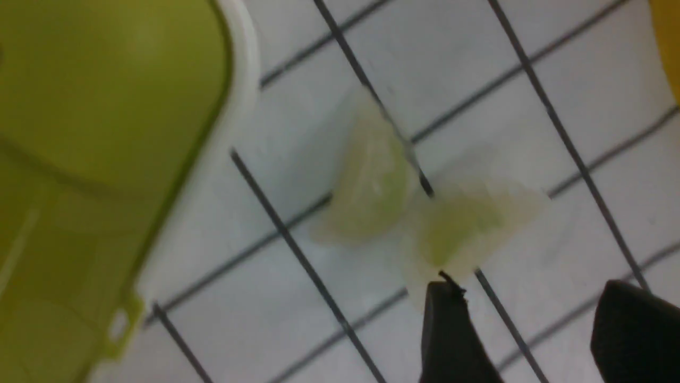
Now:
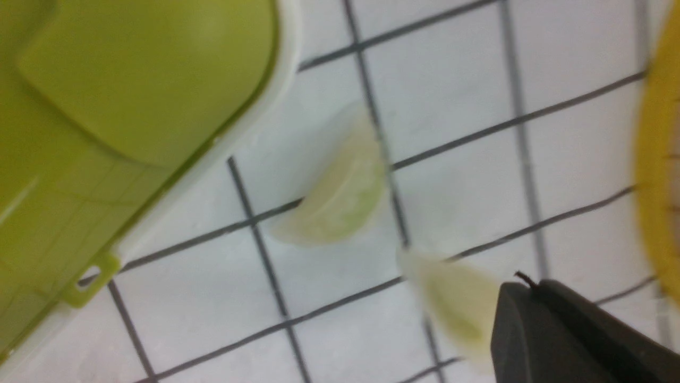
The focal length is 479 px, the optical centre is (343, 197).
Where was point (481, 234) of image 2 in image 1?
[531, 188]
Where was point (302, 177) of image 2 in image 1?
[321, 177]
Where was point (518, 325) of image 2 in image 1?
on the gripper
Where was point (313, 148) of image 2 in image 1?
[325, 144]
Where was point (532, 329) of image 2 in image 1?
on the gripper
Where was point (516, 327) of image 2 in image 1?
on the gripper
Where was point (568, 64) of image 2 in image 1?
out of view
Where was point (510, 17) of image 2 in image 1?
out of view
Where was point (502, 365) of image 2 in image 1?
on the gripper
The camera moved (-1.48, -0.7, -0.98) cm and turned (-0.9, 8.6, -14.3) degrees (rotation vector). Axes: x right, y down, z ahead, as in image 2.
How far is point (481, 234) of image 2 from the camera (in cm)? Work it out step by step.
Match in image 1: (531, 188)
Lens distortion: small
Corrected for the turn = (531, 188) rotated by (0.9, -8.6, 14.3) degrees = (450, 217)
Parallax in x = 450 - 481 = -31 px
Pixels from centre = 450 - 343 = 107 px
Depth = (focal length · move right - pixels from centre · move ahead) / parallax = (479 · (-1.48) - 107 · (-0.98)) / (-31) = (-708.92 - (-104.86)) / (-31) = -604.06 / (-31) = 19.5 cm
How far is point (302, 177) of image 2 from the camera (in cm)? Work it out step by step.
Match in image 1: (321, 177)
Lens distortion: small
Corrected for the turn = (321, 177) rotated by (0.9, -8.6, 14.3) degrees = (255, 155)
Parallax in x = 255 - 302 = -47 px
Pixels from centre = 255 - 343 = -88 px
Depth = (focal length · move right - pixels from centre · move ahead) / parallax = (479 · (-1.48) - (-88) · (-0.98)) / (-47) = (-708.92 - 86.24) / (-47) = -795.16 / (-47) = 16.9 cm
